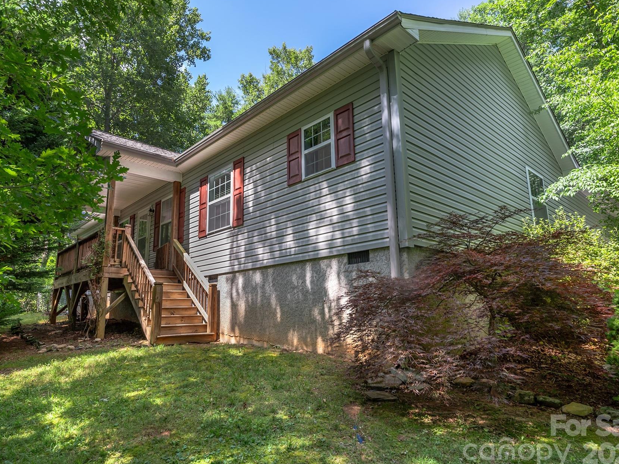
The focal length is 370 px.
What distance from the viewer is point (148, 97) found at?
23016 mm

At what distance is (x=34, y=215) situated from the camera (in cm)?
322

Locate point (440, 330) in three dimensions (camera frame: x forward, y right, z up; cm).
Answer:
(435, 151, -114)

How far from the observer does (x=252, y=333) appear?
795 cm

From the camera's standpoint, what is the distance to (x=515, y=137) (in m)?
10.4

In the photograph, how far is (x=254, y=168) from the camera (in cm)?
849

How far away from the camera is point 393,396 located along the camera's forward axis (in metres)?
4.26

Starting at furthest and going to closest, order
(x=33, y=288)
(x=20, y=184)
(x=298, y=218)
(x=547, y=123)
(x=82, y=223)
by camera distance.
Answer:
(x=82, y=223)
(x=547, y=123)
(x=33, y=288)
(x=298, y=218)
(x=20, y=184)

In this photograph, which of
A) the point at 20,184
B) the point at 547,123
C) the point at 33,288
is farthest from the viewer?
the point at 547,123

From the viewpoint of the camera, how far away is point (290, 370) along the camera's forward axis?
5406mm

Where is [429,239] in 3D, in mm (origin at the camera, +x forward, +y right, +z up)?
(5568, 1772, -106)

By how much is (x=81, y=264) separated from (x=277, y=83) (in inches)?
885

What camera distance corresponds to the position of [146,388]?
467cm

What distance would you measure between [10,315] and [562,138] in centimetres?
1600

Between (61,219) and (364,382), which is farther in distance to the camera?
(364,382)

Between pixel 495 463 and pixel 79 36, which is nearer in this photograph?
pixel 495 463

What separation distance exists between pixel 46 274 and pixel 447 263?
10.3 meters

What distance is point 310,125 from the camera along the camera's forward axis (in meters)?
7.33

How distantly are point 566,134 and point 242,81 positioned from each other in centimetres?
2241

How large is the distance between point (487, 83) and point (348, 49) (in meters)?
5.04

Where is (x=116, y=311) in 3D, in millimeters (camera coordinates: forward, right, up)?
(12585, -6753, -2772)

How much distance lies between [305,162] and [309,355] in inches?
144

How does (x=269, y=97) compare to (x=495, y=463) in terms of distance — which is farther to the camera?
(x=269, y=97)
